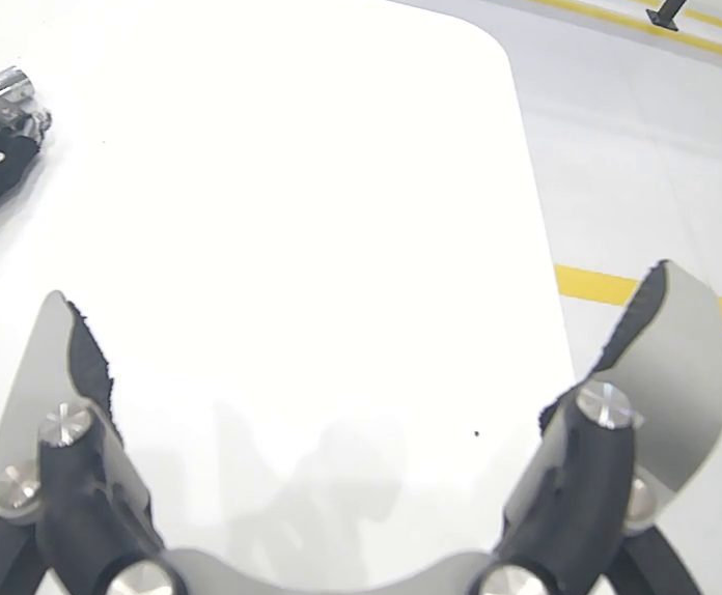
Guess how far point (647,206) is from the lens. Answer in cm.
152.1

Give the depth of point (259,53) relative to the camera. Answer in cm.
33.0

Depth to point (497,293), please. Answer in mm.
263

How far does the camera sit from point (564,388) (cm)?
24.2

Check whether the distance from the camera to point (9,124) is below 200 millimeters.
Nope.

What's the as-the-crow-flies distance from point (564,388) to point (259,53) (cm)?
28.3

